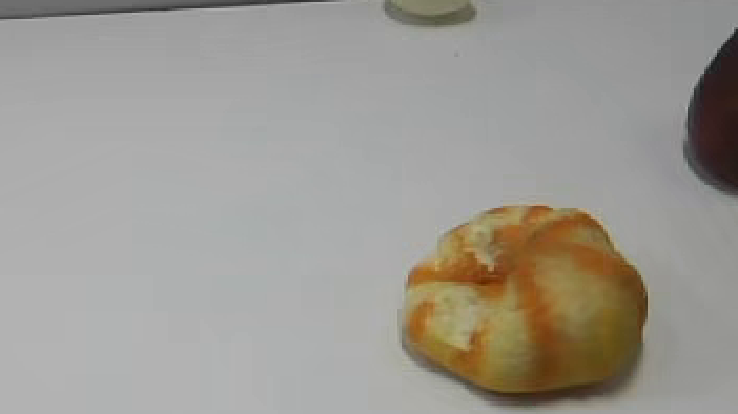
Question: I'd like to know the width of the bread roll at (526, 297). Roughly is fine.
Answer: Looks like 9 cm.

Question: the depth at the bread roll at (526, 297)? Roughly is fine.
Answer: 40 cm.

